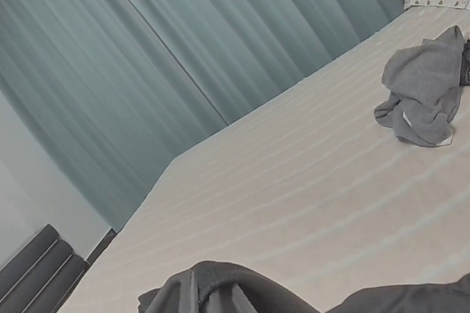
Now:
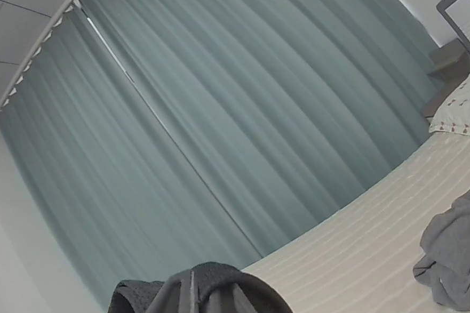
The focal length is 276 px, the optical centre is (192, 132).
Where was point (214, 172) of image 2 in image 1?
[180, 43]
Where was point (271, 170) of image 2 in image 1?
[238, 40]
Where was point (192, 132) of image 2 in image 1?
[157, 1]
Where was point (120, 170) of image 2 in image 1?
[84, 48]
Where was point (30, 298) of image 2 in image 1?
[8, 190]
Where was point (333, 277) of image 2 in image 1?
[292, 129]
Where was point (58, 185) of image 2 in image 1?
[24, 73]
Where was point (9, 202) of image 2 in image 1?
out of view
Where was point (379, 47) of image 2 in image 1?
out of view
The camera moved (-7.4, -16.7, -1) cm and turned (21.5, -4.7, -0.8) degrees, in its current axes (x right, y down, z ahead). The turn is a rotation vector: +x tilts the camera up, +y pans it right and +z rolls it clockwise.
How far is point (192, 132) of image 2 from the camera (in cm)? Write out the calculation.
In image 1: (157, 1)
Lens distortion: too large to triangulate
Estimated depth ≈ 186.2 cm
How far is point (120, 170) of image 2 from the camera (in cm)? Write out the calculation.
In image 1: (84, 48)
Lens distortion: too large to triangulate
Estimated depth ≈ 209.3 cm
